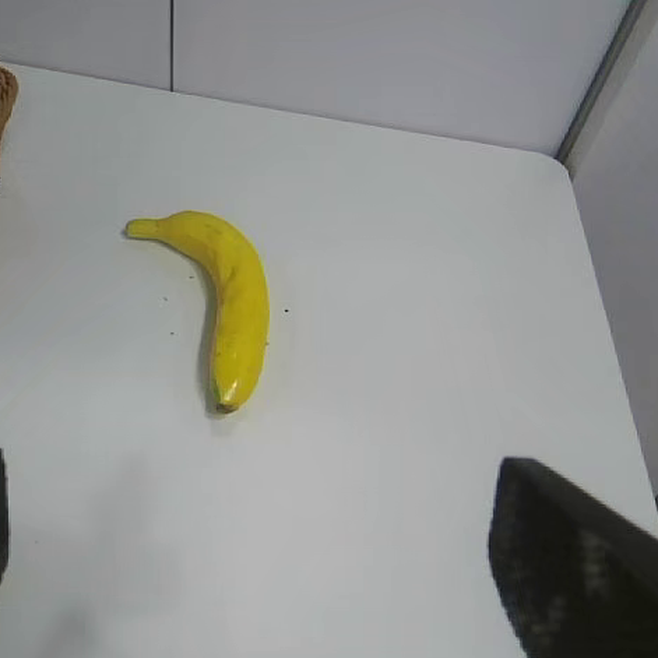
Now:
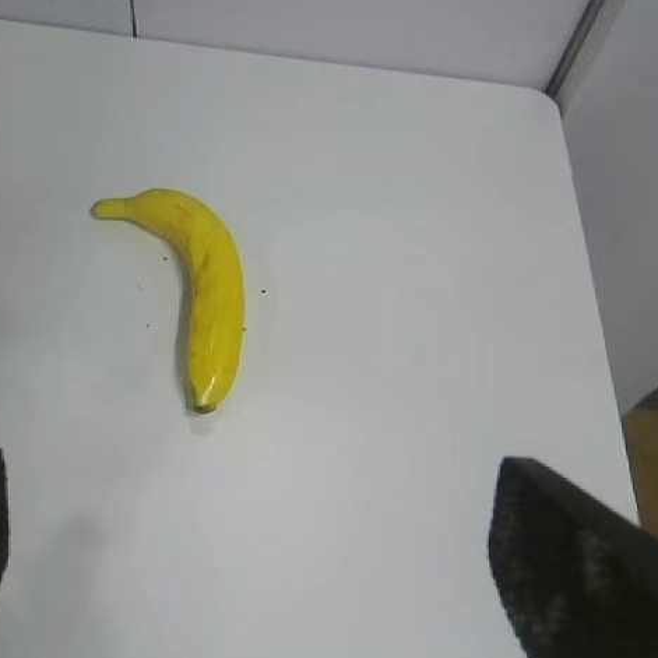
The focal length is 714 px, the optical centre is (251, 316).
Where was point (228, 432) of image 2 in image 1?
[248, 435]
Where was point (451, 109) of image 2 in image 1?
[467, 168]
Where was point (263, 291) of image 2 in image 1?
[286, 310]
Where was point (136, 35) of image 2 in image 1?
[172, 90]
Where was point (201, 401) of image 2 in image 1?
[224, 399]
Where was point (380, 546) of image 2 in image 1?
[400, 552]
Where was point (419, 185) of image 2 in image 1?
[437, 229]
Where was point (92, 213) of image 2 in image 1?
[125, 232]
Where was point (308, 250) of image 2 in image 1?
[329, 278]
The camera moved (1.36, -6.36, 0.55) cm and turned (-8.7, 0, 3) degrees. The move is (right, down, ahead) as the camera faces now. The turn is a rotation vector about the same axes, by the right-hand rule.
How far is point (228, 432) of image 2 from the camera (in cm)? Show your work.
In image 1: (248, 435)
Lens distortion: small
With the camera's turn undone = (248, 435) rotated by (8.7, 0, -3) degrees = (251, 326)
Disparity in y = 326 − 432 = -106 px
Pixels from centre = 326 − 316 = 10 px
Depth = (focal length × move down − pixels from centre × move ahead) ÷ disparity = (714 × (-6.36) − 10 × 0.55) ÷ (-106) = (-4541.04 − 5.5) ÷ (-106) = -4546.54 ÷ (-106) = 42.9 cm
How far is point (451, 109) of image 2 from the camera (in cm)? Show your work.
In image 1: (467, 168)
Lens distortion: small
With the camera's turn undone = (467, 168) rotated by (8.7, 0, -3) degrees = (466, 38)
Disparity in y = 38 − 109 = -71 px
Pixels from centre = 38 − 316 = -278 px
Depth = (focal length × move down − pixels from centre × move ahead) ÷ disparity = (714 × (-6.36) − (-278) × 0.55) ÷ (-71) = (-4541.04 − (-152.9)) ÷ (-71) = -4388.14 ÷ (-71) = 61.8 cm
